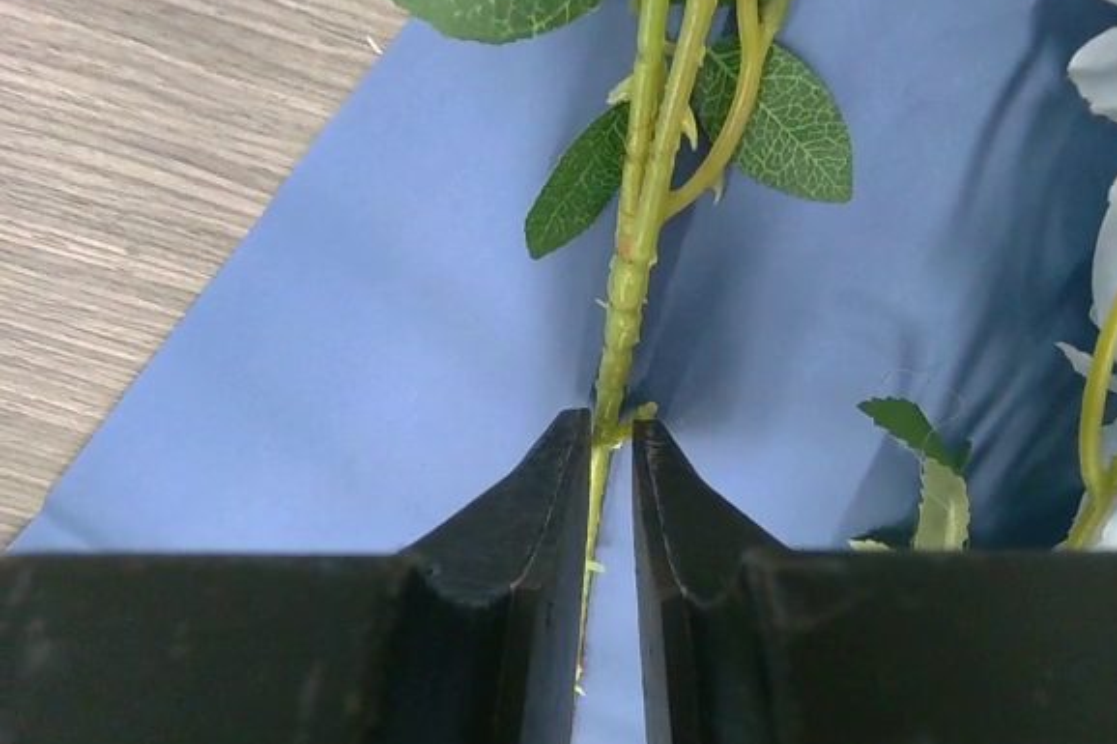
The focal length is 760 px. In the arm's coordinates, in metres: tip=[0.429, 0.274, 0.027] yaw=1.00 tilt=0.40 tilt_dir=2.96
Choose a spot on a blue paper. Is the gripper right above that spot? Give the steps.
Blue paper: at (379, 350)
Spot straight below the gripper: (607, 430)
Error right in the image ≈ -0.048 m
Error up in the image ≈ 0.011 m
Image right, in the arm's axes = (cos(yaw), sin(yaw)) = (cos(1.00), sin(1.00)) = (0.540, 0.841)
Image up, in the arm's axes = (-sin(yaw), cos(yaw)) = (-0.841, 0.540)
Move = error right × image right + error up × image up = -0.048 × (0.540, 0.841) + 0.011 × (-0.841, 0.540) = (-0.035, -0.034) m
Goal = tip + move = (0.429, 0.274) + (-0.035, -0.034) = (0.394, 0.240) m
Length of the move = √((-0.035)² + (-0.034)²) = 0.049 m
Lined up (within 0.02 m)? 0.049 ≥ 0.02, so no
